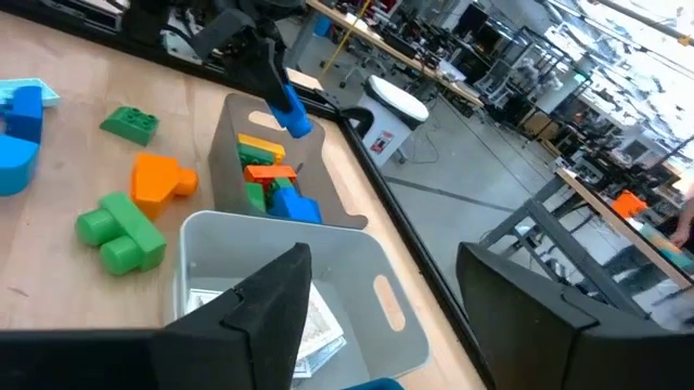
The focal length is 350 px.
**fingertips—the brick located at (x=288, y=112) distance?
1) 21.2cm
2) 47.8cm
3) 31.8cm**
3

